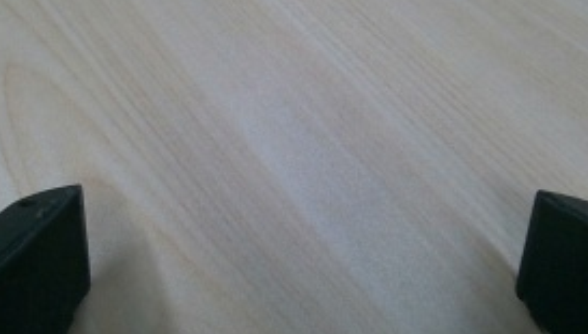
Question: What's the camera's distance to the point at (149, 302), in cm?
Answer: Looks like 9.3 centimetres.

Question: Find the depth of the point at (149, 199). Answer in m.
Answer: That's 0.104 metres.

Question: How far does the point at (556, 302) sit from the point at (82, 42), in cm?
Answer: approx 12.4 centimetres

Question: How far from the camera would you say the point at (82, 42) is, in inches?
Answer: I'd estimate 4.9 inches.

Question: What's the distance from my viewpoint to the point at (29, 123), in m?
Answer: 0.110 metres.

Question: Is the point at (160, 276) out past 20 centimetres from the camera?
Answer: no

